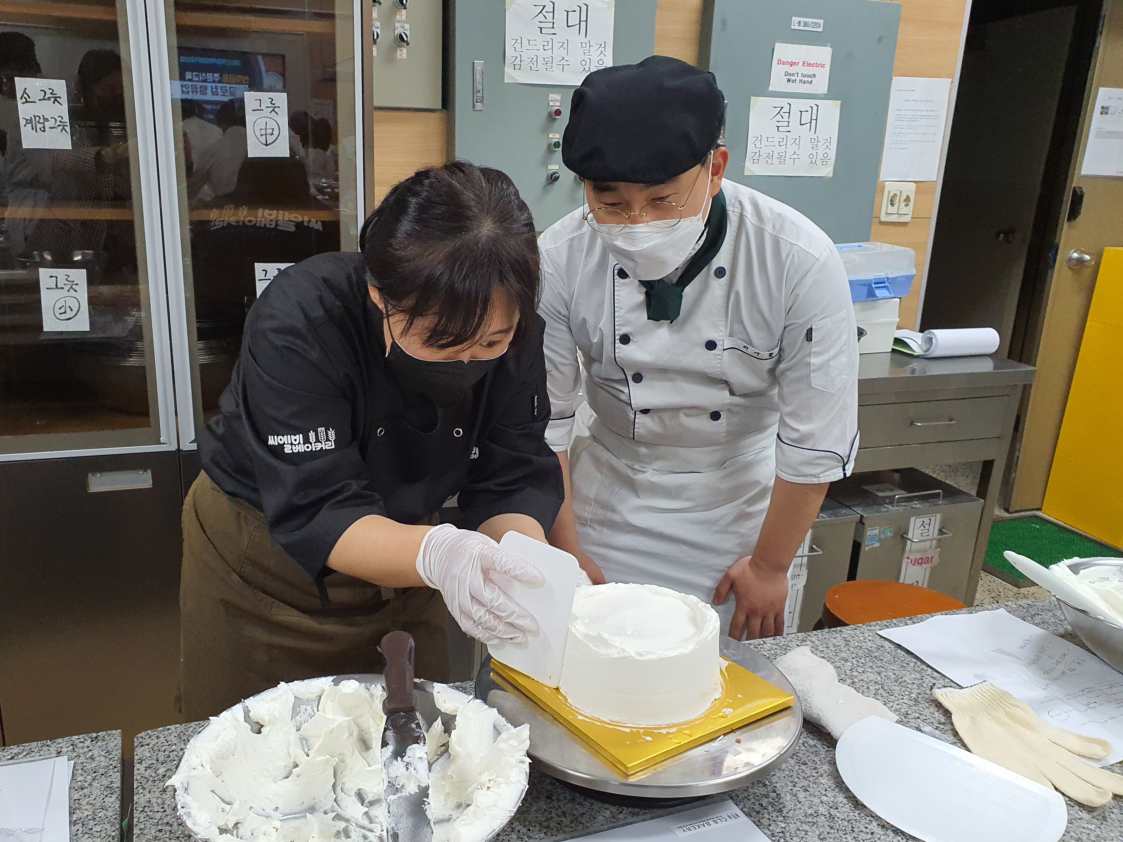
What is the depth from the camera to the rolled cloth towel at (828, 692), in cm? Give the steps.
Opposite edges: (797, 648), (893, 722)
Actual size across the view ≈ 12.7 cm
Size in pixels = √((893 - 797)² + (722 - 648)²) = 121 px
Focal length ≈ 950 px
Distance = focal length · actual size / size in pixels = 950 · 12.7 / 121 = 99.7 cm
